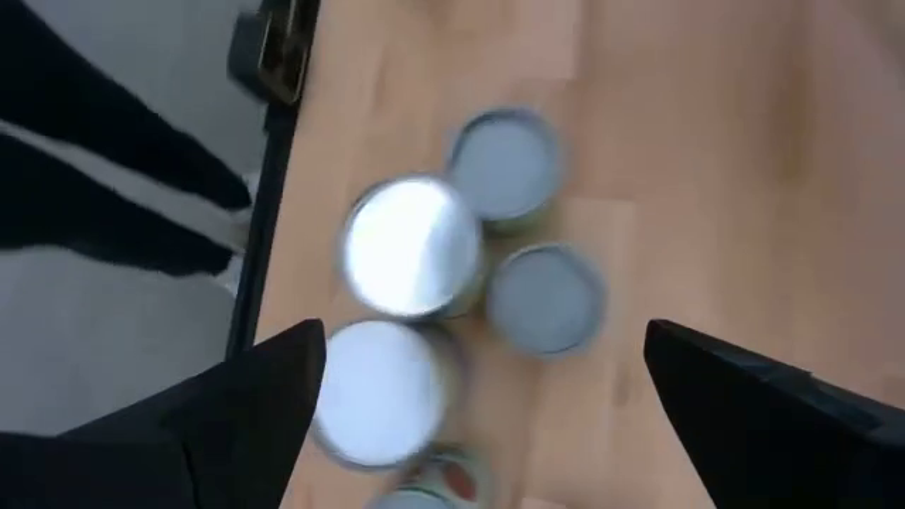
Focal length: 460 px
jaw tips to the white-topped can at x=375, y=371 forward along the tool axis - 3 inches
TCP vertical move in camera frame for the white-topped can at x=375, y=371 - Down
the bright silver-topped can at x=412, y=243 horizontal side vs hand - Left
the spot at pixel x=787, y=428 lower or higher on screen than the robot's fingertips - Lower
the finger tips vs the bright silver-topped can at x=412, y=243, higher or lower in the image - Lower
